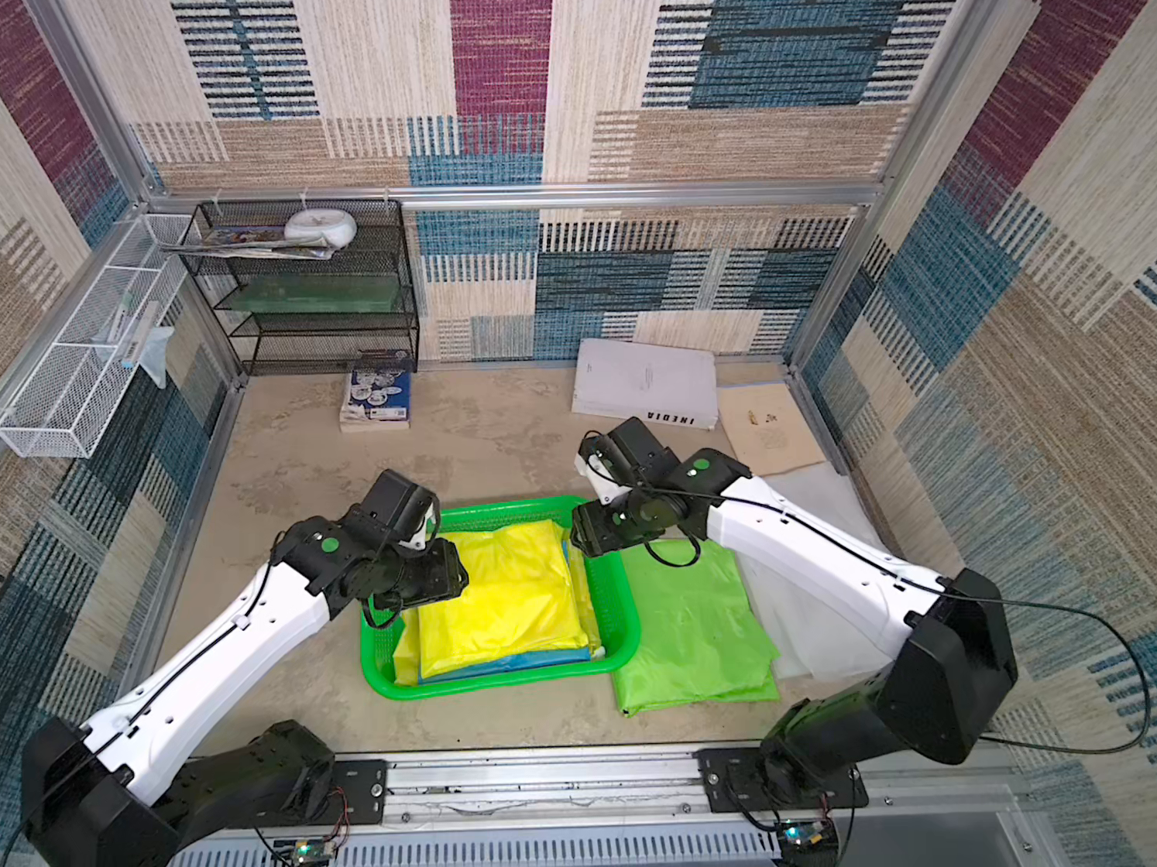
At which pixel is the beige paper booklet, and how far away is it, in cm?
(764, 426), 111.3 cm
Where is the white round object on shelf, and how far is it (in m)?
(338, 227), 0.902 m
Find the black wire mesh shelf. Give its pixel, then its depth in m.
(321, 282), 1.085 m
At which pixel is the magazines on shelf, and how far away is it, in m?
(262, 241), 0.945 m
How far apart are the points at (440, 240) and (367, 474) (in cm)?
43.8
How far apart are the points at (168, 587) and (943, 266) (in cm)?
131.4
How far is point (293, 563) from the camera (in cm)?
51.0
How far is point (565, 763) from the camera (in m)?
0.783
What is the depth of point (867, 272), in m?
1.037
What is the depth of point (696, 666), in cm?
82.1
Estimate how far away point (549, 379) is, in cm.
119.9
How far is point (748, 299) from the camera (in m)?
1.156
